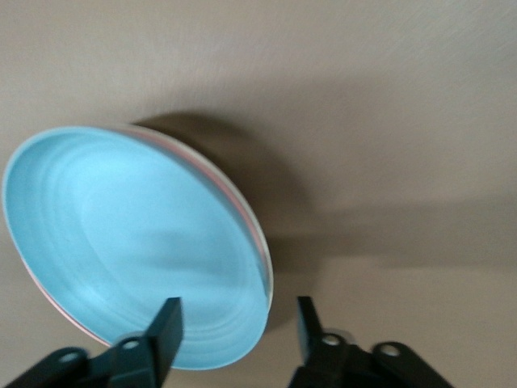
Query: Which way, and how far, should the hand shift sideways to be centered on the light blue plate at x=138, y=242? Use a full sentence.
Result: The side offset from the fingertips to the light blue plate at x=138, y=242 works out to 7.7 centimetres left.
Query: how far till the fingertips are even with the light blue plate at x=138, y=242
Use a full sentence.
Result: The light blue plate at x=138, y=242 lies ahead of the gripper tips, along the gripper axis, by 6.4 centimetres.
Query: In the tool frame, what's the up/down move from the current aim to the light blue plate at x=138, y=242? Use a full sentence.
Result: Relative to where the jaws point in the wrist view, the light blue plate at x=138, y=242 is 1.8 centimetres up.
